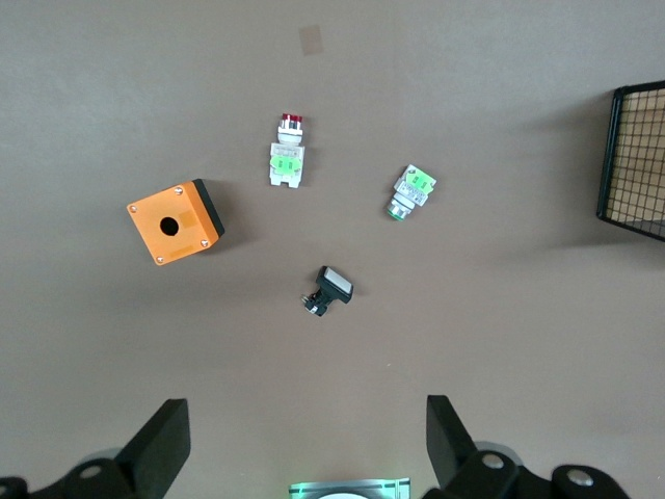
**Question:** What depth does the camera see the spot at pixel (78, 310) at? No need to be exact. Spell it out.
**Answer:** Fifty-five centimetres.

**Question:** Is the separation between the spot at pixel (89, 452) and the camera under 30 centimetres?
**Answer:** No.

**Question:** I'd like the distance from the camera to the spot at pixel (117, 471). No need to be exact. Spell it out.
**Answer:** Ten centimetres.

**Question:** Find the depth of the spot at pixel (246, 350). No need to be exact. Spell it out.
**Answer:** Fifty-seven centimetres.

